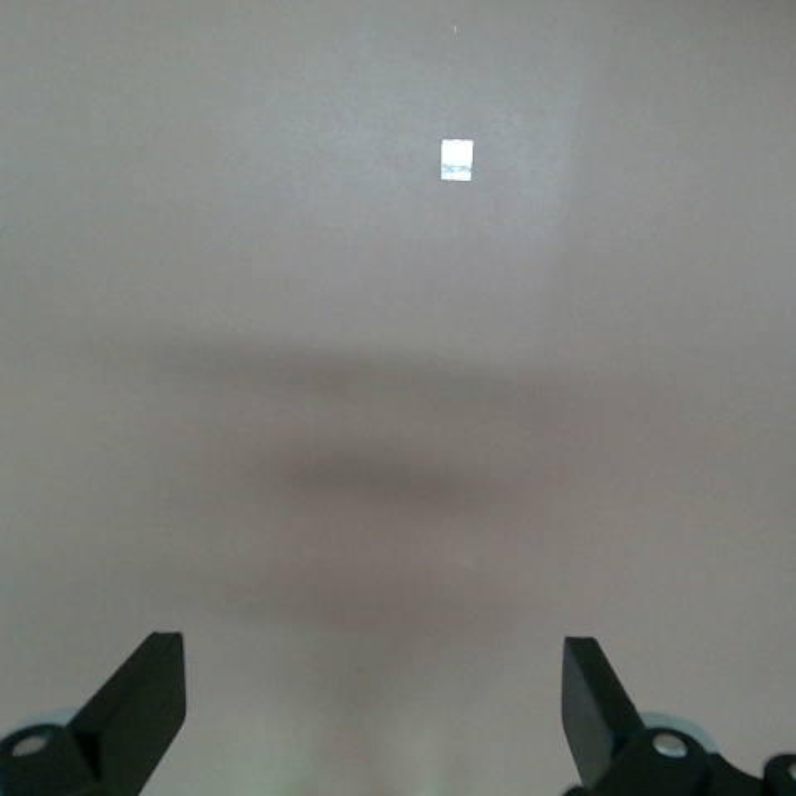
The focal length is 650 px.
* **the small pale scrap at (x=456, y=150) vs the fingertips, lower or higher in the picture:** higher
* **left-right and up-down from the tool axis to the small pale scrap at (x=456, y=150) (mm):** right: 41; up: 230
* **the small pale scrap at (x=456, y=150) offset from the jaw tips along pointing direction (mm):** 354
